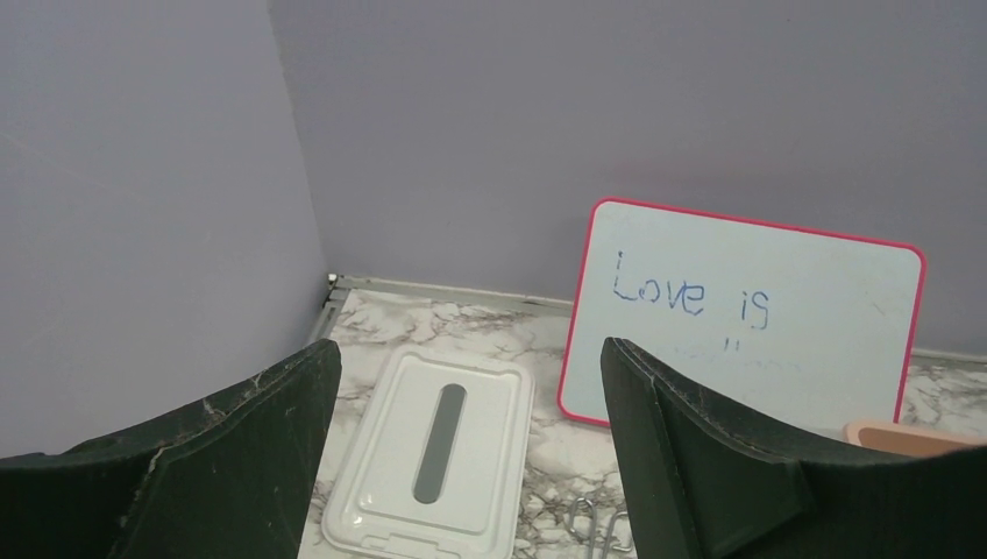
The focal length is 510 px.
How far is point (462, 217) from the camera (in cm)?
77.5
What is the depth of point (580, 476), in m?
0.632
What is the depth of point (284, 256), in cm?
71.1
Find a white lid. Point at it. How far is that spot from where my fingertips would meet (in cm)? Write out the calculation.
Where the fingertips would meet: at (473, 349), depth ≈ 14.9 cm
White lid: at (426, 492), depth ≈ 58.9 cm
Forward = object depth - fingertip depth = 58.9 - 14.9 = 44.0 cm
Right of the fingertips ≈ -7.7 cm
Down from the fingertips ≈ 22.3 cm
Total distance = √(forward² + right² + down²) = √(44.0² + (-7.7)² + 22.3²) = 49.9 cm
